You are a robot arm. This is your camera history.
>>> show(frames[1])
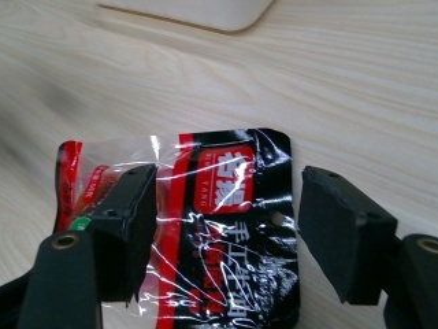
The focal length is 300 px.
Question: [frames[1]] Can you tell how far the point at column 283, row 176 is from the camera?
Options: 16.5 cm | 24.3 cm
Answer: 16.5 cm

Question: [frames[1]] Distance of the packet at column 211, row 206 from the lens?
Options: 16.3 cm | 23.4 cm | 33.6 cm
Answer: 16.3 cm

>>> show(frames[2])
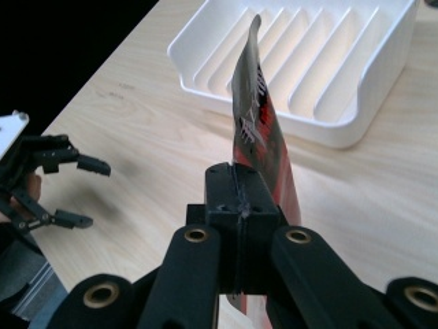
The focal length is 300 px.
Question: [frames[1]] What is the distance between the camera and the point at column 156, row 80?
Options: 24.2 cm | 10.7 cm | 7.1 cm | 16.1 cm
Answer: 24.2 cm

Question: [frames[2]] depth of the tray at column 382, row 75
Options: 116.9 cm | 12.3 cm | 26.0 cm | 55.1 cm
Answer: 26.0 cm

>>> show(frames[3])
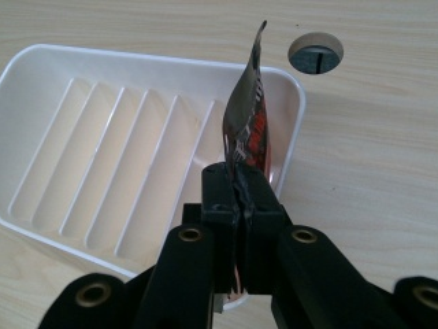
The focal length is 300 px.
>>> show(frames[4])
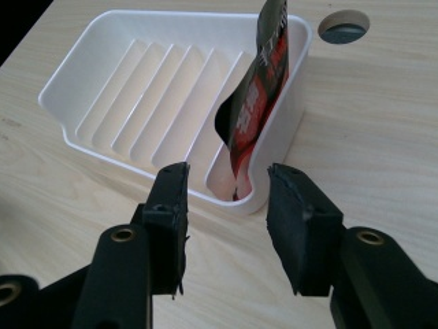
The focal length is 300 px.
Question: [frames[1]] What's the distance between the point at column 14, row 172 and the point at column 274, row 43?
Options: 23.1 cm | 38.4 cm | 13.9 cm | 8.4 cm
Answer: 23.1 cm

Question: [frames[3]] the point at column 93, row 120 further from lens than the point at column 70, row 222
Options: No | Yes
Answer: Yes

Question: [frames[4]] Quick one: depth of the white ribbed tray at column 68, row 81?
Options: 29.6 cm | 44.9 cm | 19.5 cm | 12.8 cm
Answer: 29.6 cm

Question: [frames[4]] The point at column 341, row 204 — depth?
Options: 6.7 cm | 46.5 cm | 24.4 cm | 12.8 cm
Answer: 24.4 cm

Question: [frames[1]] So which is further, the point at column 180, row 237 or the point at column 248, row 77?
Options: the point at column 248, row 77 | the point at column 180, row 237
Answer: the point at column 248, row 77

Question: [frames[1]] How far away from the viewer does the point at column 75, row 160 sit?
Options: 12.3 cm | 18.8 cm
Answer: 18.8 cm

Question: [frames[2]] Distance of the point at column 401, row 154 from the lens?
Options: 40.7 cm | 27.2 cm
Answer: 27.2 cm

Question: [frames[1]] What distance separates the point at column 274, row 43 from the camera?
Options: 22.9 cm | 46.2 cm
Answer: 22.9 cm

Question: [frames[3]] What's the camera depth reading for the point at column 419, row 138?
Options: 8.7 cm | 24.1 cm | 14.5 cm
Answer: 24.1 cm

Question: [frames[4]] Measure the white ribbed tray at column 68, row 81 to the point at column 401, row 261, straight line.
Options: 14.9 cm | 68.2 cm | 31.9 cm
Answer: 31.9 cm

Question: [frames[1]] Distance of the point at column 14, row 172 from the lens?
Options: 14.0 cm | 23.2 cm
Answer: 23.2 cm

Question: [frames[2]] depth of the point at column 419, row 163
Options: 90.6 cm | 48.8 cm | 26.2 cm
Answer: 26.2 cm

